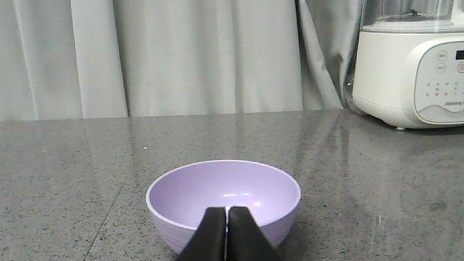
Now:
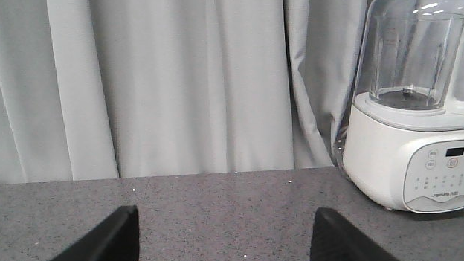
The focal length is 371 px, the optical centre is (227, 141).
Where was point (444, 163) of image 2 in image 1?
[454, 68]
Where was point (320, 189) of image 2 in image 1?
[330, 120]
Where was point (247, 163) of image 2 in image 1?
[256, 105]
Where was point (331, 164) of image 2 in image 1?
[340, 106]
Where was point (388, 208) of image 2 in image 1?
[400, 128]
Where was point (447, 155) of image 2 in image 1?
[457, 57]
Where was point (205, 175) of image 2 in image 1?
[214, 115]
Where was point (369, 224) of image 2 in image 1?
[380, 138]
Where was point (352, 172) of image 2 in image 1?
[362, 98]
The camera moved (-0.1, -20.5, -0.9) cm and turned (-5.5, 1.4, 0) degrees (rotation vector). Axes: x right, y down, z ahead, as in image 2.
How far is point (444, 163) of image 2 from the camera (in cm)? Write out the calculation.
Match in image 1: (454, 68)
Lens distortion: small
Corrected for the turn = (454, 68) rotated by (5.5, -1.4, 0) degrees = (447, 32)
Disparity in y = 32 - 163 = -131 px
Pixels from centre = 32 - 141 = -109 px
Depth = (focal length × move down - pixels from centre × move ahead) / disparity = (371 × (-20.5) - (-109) × (-0.9)) / (-131) = (-7605.5 - 98.1) / (-131) = -7703.6 / (-131) = 58.8 cm
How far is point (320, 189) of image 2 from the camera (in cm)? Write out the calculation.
Match in image 1: (330, 120)
Lens distortion: small
Corrected for the turn = (330, 120) rotated by (5.5, -1.4, 0) degrees = (321, 84)
Disparity in y = 84 - 189 = -105 px
Pixels from centre = 84 - 141 = -57 px
Depth = (focal length × move down - pixels from centre × move ahead) / disparity = (371 × (-20.5) - (-57) × (-0.9)) / (-105) = (-7605.5 - 51.3) / (-105) = -7656.8 / (-105) = 72.9 cm
